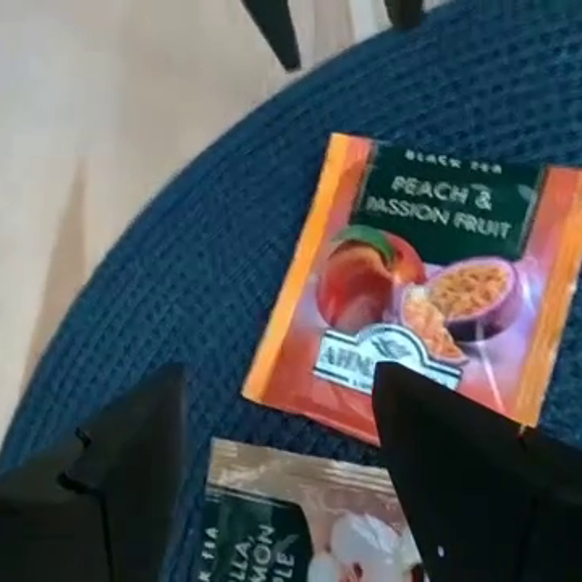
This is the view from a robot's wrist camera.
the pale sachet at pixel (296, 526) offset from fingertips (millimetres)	3 to the right; 37 down; 2 back
